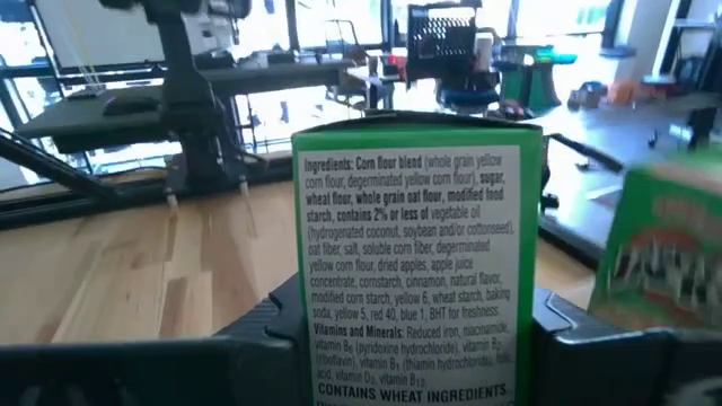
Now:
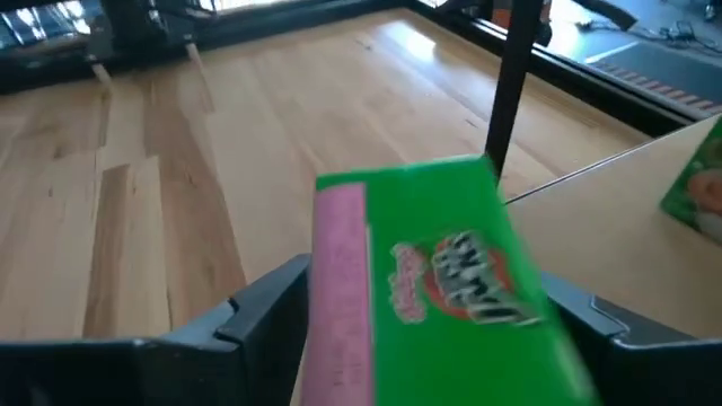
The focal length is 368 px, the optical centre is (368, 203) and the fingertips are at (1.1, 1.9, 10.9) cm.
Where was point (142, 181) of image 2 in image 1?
[198, 289]
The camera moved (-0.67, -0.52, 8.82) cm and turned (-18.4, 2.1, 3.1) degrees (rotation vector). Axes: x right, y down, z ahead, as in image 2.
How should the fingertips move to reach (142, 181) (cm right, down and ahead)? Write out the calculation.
Match in image 1: (198, 289)
Lens distortion: small
With the camera's turn undone = (198, 289) rotated by (18.4, -2.1, -3.1) degrees = (188, 179)
Parallax in x = 188 - 142 = 46 px
Pixels from centre = 188 - 368 = -180 px
Depth = (focal length × move right - pixels from centre × move ahead) / parallax = (368 × (-0.67) - (-180) × 8.82) / 46 = (-246.56 - (-1587.6)) / 46 = 1341.04 / 46 = 29.2 cm
Right of the camera = (x - centre x) × depth / focal length = (142 - 368) × 29.2 / 368 = -17.9 cm
Down from the camera = (y - centre y) × depth / focal length = (181 - 203) × 29.2 / 368 = -1.7 cm
From the fingertips = (right, down, depth) - fingertips = (-17.9, -1.7, 29.2) - (1.1, 1.9, 10.9) = (-19.0, -3.6, 18.3) cm
Between the fingers? no
